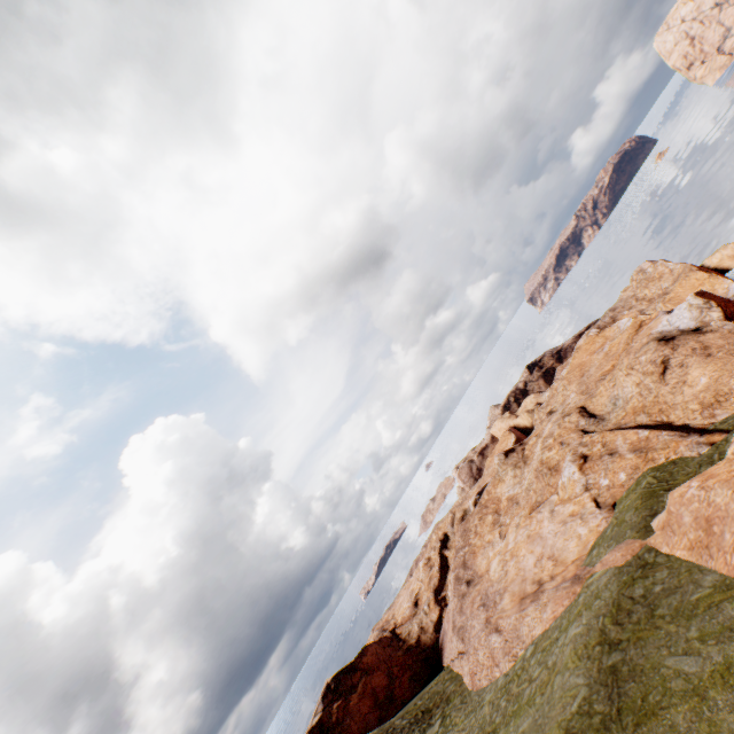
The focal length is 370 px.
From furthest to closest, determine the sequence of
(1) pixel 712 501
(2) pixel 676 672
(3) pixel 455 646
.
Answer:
(3) pixel 455 646
(1) pixel 712 501
(2) pixel 676 672

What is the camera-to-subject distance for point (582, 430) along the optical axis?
32.5m

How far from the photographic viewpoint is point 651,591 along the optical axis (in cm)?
1404

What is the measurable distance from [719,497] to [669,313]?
21.3m

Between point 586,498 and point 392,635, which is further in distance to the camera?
point 392,635

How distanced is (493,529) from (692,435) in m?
25.9

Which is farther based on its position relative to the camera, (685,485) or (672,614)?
(685,485)

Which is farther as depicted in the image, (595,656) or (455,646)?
(455,646)

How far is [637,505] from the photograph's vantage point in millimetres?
20500

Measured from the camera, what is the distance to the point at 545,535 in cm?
2819

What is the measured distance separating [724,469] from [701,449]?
335 inches

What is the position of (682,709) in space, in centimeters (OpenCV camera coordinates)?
(823, 891, 955)

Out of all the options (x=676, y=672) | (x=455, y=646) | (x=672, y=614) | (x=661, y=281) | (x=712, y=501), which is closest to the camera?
(x=676, y=672)

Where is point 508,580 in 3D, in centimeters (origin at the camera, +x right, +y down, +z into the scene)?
(1102, 1664, 2855)

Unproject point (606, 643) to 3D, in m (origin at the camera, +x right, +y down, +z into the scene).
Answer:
(8.95, 10.37, 13.73)

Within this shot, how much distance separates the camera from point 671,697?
10.1m

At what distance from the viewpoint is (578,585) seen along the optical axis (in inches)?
767

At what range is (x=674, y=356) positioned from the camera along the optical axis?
84.9 feet

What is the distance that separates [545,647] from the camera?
60.3 feet

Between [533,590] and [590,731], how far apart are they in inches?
591

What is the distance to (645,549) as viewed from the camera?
16359 millimetres

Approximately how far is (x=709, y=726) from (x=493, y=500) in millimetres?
42315

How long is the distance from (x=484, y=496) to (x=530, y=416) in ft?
88.2
